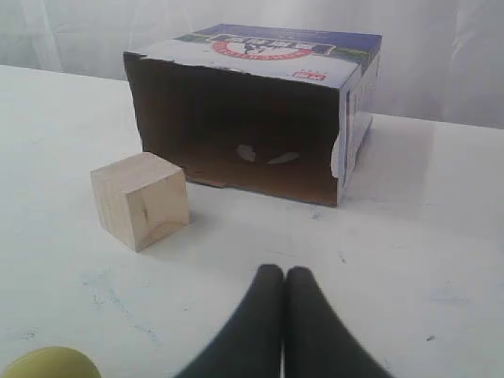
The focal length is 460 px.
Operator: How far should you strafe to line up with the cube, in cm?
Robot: left: 12.3 centimeters
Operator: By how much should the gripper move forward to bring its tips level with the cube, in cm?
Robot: about 27.5 centimeters
